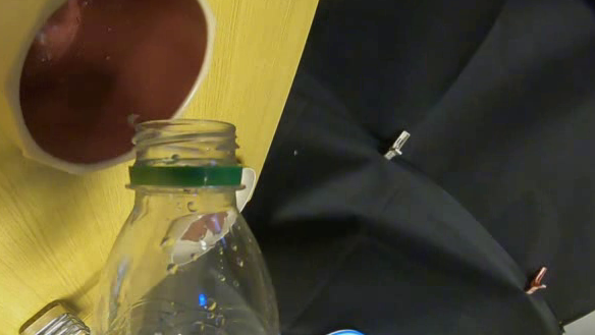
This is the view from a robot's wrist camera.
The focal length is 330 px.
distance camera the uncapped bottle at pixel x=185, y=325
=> 7.5 cm.
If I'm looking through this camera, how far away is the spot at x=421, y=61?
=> 82.5 cm.
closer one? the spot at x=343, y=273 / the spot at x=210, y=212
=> The spot at x=210, y=212.
